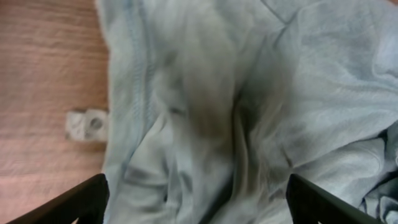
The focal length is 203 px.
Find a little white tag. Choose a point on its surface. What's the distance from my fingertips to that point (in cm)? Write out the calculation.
Where the fingertips would meet: at (197, 183), depth ≈ 9.5 cm
Little white tag: at (87, 124), depth ≈ 10.7 cm
Ahead = object depth − fingertip depth = 10.7 − 9.5 = 1.2 cm
Right of the fingertips ≈ -5.9 cm
Down from the fingertips ≈ -2.7 cm
Straight-line distance = √(ahead² + right² + down²) = √(1.2² + (-5.9)² + (-2.7)²) = 6.6 cm
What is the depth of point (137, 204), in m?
0.120
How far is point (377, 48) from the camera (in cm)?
14.1
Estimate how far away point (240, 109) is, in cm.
12.7
